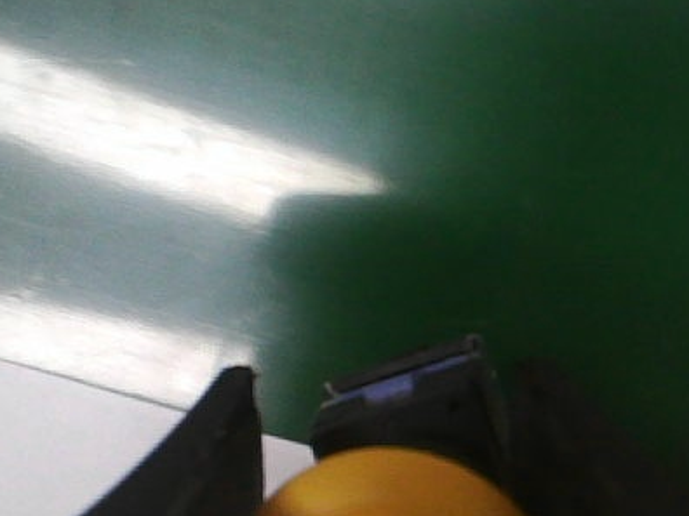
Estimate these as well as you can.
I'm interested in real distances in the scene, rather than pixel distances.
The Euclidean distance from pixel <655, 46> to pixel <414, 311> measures 0.096m.
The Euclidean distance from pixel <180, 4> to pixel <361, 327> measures 0.097m.
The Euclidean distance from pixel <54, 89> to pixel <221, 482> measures 0.162m.
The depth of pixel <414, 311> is 0.228m.
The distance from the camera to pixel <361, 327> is 0.228m.
